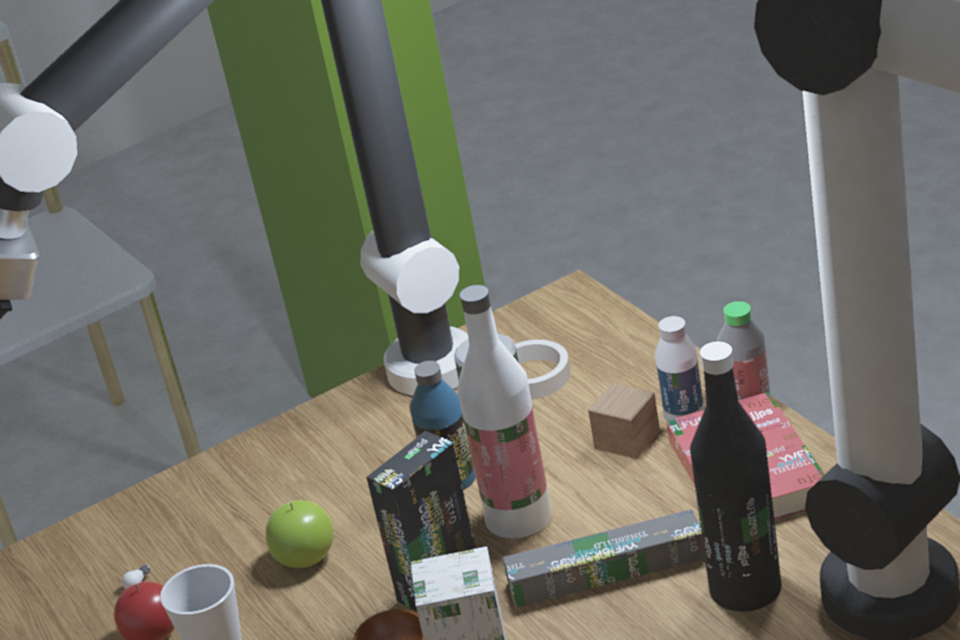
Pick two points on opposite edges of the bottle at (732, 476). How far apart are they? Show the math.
Actual size: about 7.4 cm
Opposite edges: (694, 481), (769, 472)
Apparent size = sqrt((769 - 694)^2 + (481 - 472)^2) = 76 px
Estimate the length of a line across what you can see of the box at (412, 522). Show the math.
Actual size: about 10.2 cm
Opposite edges: (379, 531), (467, 509)
Apparent size = sqrt((467 - 379)^2 + (531 - 509)^2) = 91 px
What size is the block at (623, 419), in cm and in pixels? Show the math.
Actual size: about 7.9 cm
Opposite edges: (616, 453), (631, 387)
Apparent size = sqrt((631 - 616)^2 + (453 - 387)^2) = 68 px
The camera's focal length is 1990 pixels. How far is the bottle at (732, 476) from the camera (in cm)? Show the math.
Distance = focal length * actual size / apparent size = 1990 * 7.4 / 76 = 193.8 cm
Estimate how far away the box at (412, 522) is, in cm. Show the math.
Distance = focal length * actual size / apparent size = 1990 * 10.2 / 91 = 223.1 cm
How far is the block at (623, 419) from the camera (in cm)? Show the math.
Distance = focal length * actual size / apparent size = 1990 * 7.9 / 68 = 231.2 cm
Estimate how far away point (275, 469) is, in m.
2.39
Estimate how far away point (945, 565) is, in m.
2.00
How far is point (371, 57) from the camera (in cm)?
224.1
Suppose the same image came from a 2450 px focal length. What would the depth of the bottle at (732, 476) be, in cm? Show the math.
Distance = focal length * actual size / apparent size = 2450 * 7.4 / 76 = 238.6 cm
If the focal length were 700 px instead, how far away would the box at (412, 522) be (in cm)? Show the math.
Distance = focal length * actual size / apparent size = 700 * 10.2 / 91 = 78.5 cm
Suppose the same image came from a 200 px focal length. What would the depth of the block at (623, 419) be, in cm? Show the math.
Distance = focal length * actual size / apparent size = 200 * 7.9 / 68 = 23.2 cm
